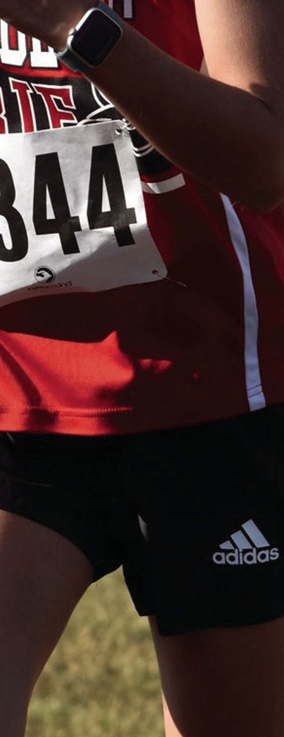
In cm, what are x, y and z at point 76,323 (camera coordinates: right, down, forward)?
(-9, -6, 538)

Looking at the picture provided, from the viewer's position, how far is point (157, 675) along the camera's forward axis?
411 inches

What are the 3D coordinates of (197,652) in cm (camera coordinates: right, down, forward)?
(7, 38, 539)

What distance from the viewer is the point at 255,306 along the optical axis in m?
5.43

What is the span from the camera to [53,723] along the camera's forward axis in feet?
32.2

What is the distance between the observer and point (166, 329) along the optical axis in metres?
5.34

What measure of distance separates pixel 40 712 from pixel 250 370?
15.2ft

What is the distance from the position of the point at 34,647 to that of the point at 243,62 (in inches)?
32.3

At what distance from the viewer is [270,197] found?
5013mm

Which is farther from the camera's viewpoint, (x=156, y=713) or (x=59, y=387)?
(x=156, y=713)

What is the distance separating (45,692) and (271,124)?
5465 millimetres

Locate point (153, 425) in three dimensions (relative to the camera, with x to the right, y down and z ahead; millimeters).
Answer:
(15, 74, 5331)

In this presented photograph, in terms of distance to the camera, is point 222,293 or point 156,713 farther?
point 156,713

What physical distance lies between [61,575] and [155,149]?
588mm

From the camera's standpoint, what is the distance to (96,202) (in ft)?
17.3

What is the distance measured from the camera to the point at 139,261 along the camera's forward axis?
17.3 ft

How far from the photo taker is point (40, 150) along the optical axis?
526 cm

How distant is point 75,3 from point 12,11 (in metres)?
0.07

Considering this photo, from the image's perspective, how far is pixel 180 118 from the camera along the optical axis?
15.5 feet

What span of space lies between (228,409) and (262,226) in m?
0.27
